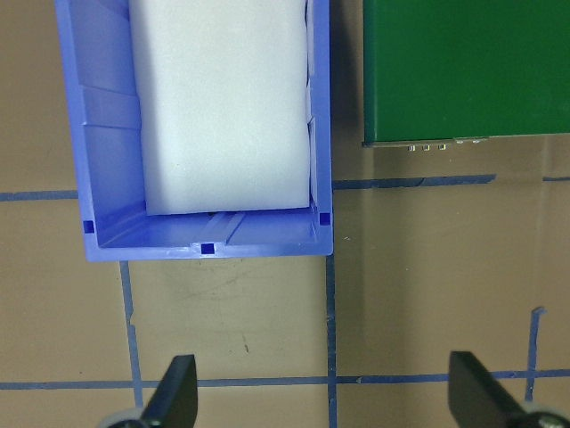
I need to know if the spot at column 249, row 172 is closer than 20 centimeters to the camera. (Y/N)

N

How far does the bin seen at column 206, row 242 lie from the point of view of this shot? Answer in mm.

Looks like 333 millimeters.

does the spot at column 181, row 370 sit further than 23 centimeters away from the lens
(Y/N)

N

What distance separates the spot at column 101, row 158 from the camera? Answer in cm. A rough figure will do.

About 35 centimeters.

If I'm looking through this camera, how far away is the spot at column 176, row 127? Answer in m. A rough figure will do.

The depth is 0.42 meters.

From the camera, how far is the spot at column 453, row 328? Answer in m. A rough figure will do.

Depth: 0.49 meters.

